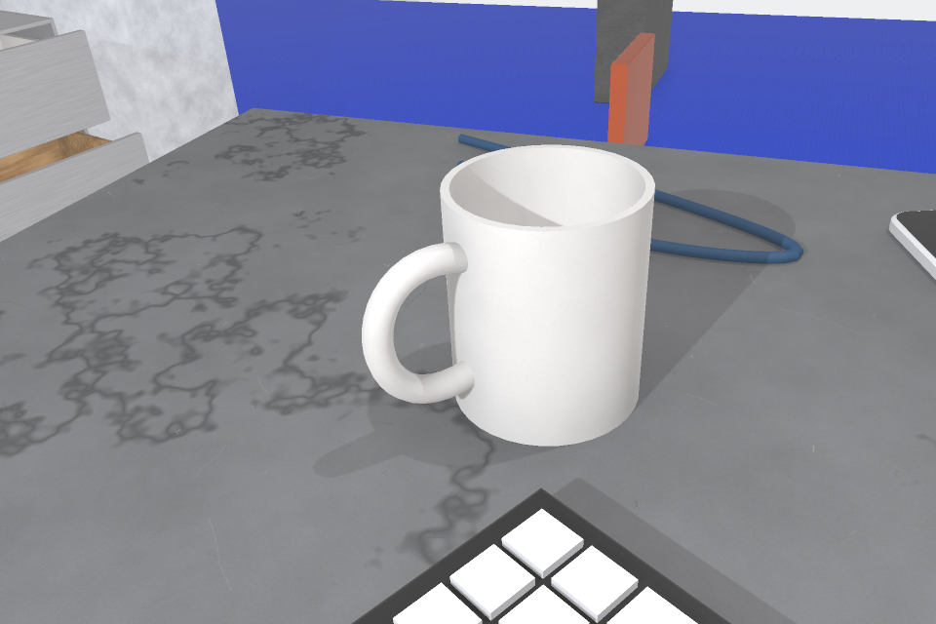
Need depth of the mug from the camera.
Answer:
Approximately 25.0cm.
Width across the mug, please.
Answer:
It measures about 8.9cm.
